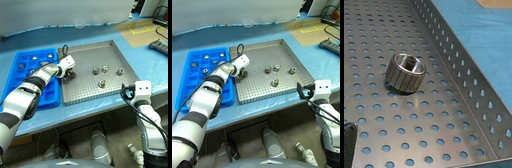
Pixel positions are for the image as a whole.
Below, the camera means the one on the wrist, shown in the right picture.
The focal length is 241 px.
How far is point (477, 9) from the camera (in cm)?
41.9
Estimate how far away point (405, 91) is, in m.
0.226
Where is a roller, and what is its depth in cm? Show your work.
Position in the image: (405, 73)
Endpoints: (396, 90), (413, 56)
Size in pixels = sqrt((413 - 396)^2 + (90 - 56)^2) = 38 px
True size: about 3.5 cm
Depth = focal length * true size / size in pixels = 241 * 3.5 / 38 = 22.2 cm
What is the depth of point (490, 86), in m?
0.199
